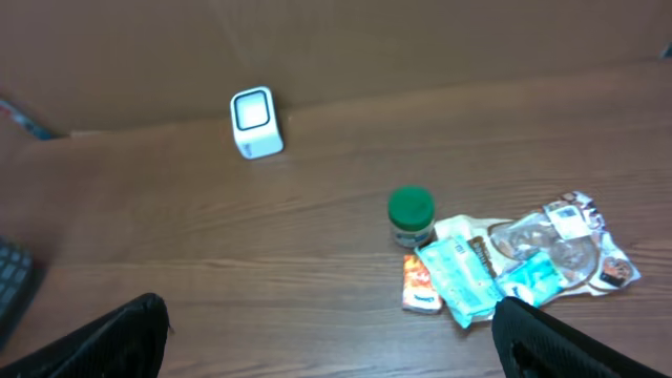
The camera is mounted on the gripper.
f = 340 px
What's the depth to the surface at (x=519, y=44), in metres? approx. 0.62 metres
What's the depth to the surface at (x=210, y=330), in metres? approx. 0.53 metres
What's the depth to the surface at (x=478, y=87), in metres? approx. 0.69 metres
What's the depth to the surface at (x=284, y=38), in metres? approx. 0.65 metres
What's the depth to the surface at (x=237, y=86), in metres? approx. 0.76 metres
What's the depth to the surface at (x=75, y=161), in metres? approx. 0.86 metres
